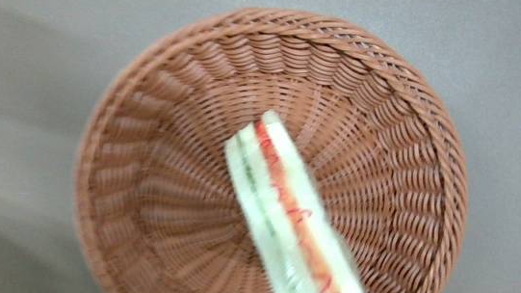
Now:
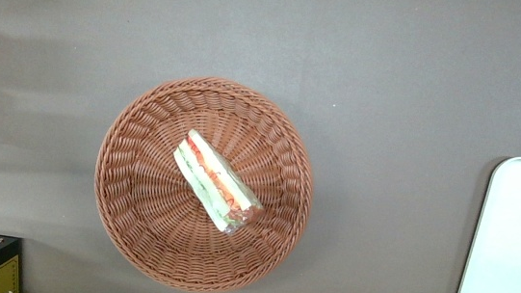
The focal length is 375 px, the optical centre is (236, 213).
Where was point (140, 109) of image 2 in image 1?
[186, 49]
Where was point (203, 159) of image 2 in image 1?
[283, 176]
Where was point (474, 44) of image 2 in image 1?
out of view
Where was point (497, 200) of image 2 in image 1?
out of view
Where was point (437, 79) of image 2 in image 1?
out of view
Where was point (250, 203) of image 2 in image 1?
out of view
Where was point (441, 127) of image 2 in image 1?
out of view
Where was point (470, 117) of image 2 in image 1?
out of view
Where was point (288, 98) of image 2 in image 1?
[448, 96]
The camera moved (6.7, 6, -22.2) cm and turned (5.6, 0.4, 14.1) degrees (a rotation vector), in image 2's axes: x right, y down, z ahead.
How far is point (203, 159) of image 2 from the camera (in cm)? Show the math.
Same point in image 1: (283, 176)
Lens distortion: small
Corrected for the turn = (283, 176) rotated by (-5.6, -0.4, -14.1) degrees = (274, 202)
Parallax in x = 274 - 203 = 71 px
Pixels from centre = 274 - 236 = 38 px
Depth = (focal length · move right - pixels from centre · move ahead) / parallax = (375 · 6.7 - 38 · (-22.2)) / 71 = (2512.5 - (-843.6)) / 71 = 3356.1 / 71 = 47.3 cm
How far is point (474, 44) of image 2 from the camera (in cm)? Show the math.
Same point in image 1: out of view, so can't triangulate
Depth by eye ≈ 49.9 cm
